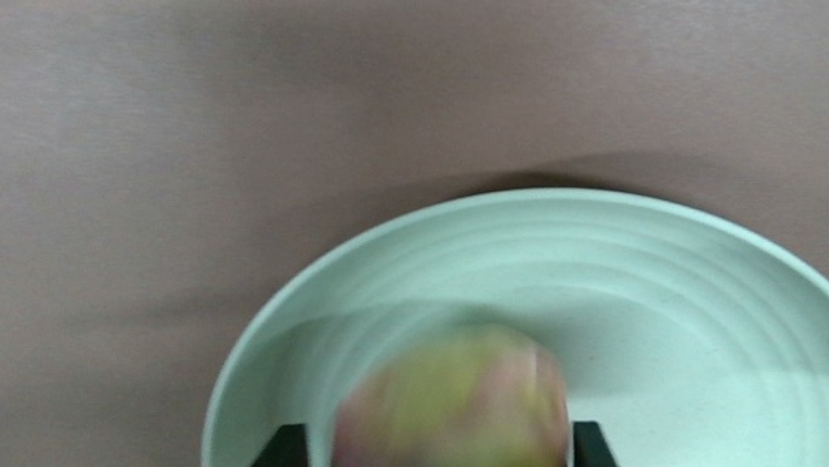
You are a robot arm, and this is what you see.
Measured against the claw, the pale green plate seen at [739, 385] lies right.
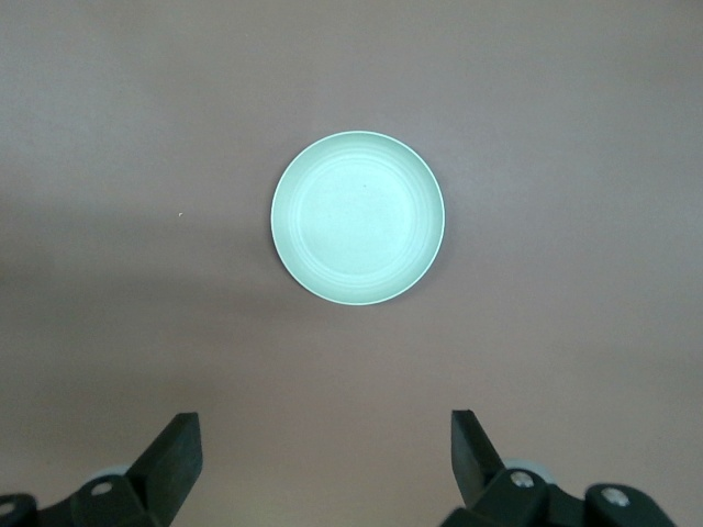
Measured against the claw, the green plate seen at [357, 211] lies right.
